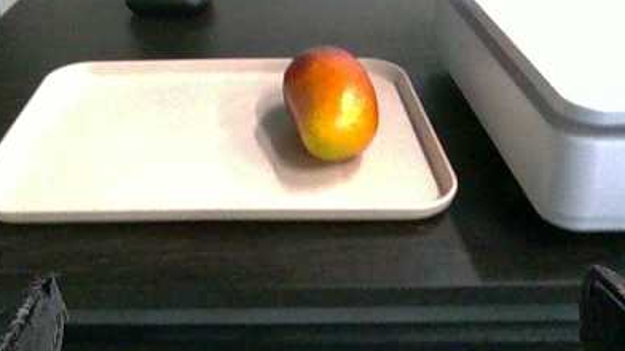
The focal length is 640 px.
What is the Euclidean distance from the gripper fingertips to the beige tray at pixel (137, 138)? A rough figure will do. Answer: The beige tray at pixel (137, 138) is 39 centimeters away.
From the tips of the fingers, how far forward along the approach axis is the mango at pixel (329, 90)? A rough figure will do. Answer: 31 centimeters along the approach axis.
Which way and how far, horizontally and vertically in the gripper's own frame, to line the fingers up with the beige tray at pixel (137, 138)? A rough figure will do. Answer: The sideways and vertical offset from the gripper's axis to the beige tray at pixel (137, 138) is 10 centimeters to the left and 17 centimeters down.
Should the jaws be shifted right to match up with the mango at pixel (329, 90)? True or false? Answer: true
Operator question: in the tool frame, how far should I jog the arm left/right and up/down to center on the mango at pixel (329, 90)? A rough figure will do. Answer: The alignment correction needed for the mango at pixel (329, 90) in the end effector's frame is 4 centimeters to the right and 11 centimeters down.
